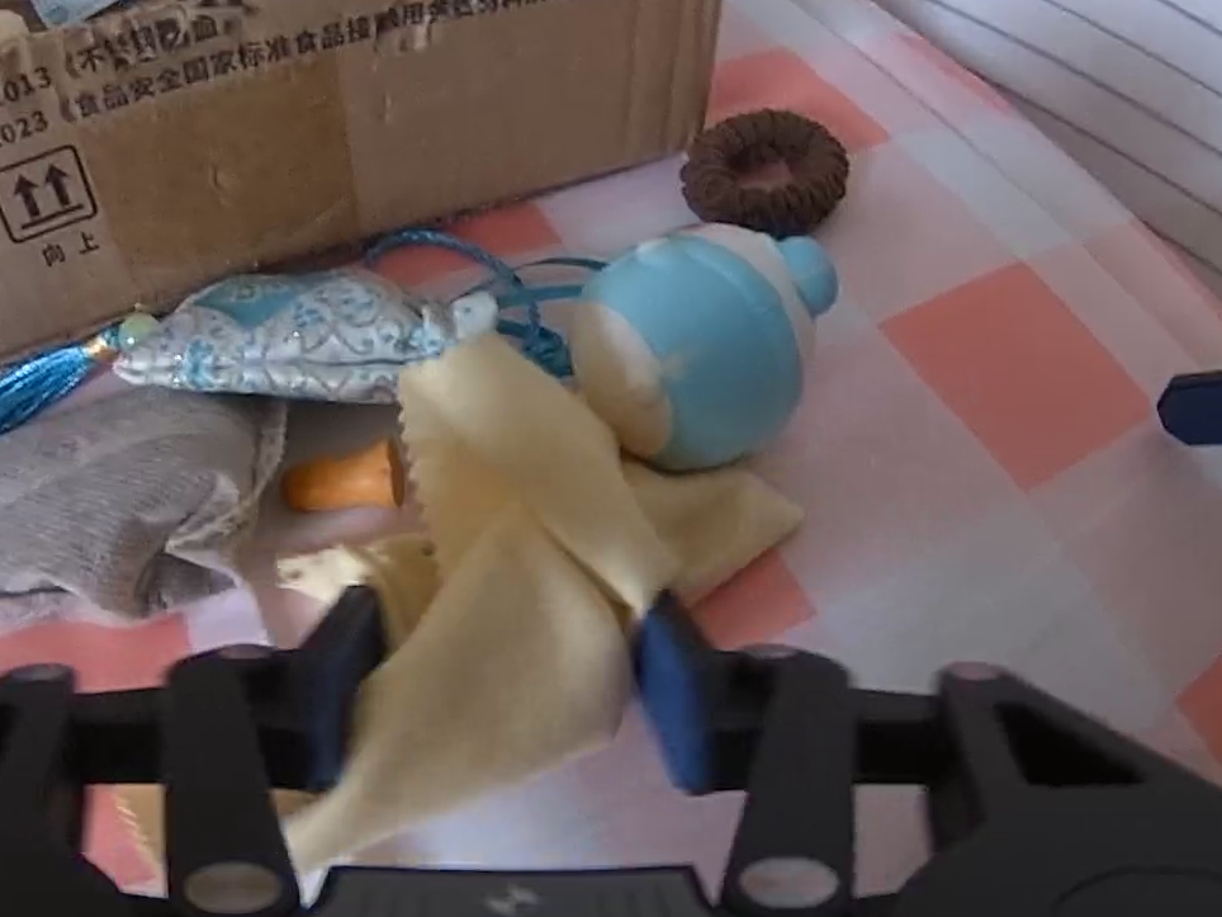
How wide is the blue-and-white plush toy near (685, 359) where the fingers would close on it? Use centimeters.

Probably around 4 cm.

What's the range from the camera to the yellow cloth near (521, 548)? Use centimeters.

It's about 14 cm away.

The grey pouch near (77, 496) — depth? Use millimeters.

Looks like 155 mm.

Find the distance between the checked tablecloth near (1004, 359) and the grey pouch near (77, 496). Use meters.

That's roughly 0.21 m.

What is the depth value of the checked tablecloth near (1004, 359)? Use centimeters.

Depth: 21 cm.

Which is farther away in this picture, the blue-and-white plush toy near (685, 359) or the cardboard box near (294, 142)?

The cardboard box is deeper.

